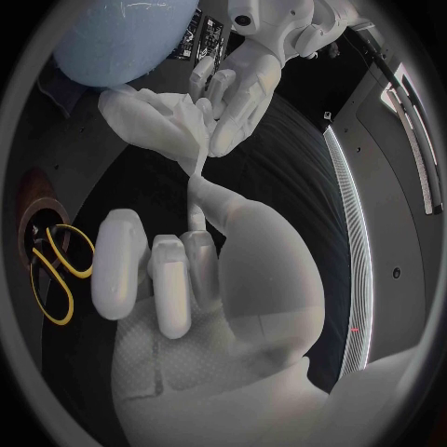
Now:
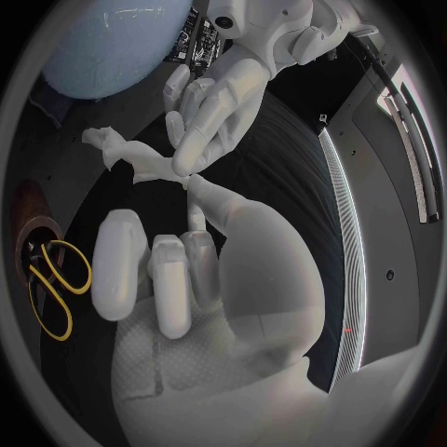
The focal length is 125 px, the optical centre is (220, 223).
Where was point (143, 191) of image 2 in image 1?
[149, 188]
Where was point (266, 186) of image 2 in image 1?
[272, 183]
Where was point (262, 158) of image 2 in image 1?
[267, 156]
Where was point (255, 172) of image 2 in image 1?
[260, 169]
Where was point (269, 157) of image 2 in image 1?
[274, 155]
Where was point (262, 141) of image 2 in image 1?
[266, 138]
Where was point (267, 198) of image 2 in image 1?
[273, 195]
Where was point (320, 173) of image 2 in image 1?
[326, 171]
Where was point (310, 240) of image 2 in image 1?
[316, 238]
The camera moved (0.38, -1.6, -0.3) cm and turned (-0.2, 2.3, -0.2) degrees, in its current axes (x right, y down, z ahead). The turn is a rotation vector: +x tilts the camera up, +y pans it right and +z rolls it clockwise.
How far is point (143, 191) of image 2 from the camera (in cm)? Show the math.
In image 1: (149, 188)
Lens distortion: too large to triangulate
Depth by eye ≈ 49.0 cm
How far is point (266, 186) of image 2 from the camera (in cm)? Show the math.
In image 1: (272, 183)
Lens distortion: too large to triangulate
Depth by eye ≈ 79.6 cm
